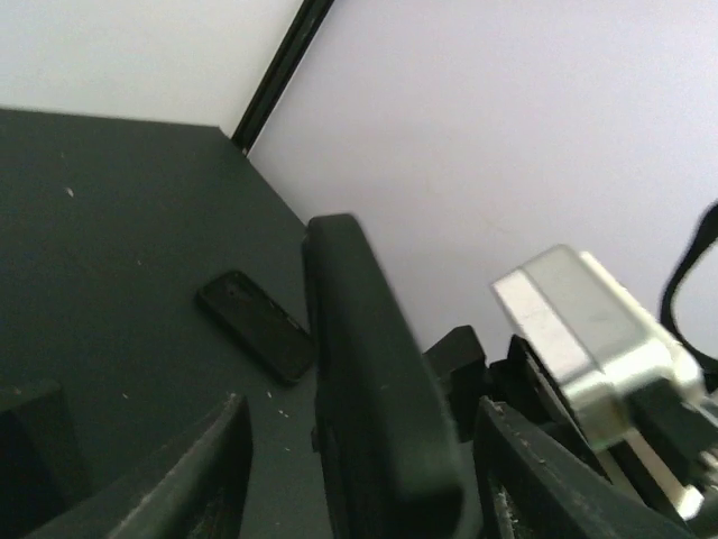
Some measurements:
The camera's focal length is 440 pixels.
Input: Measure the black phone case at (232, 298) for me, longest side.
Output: 14.8 cm
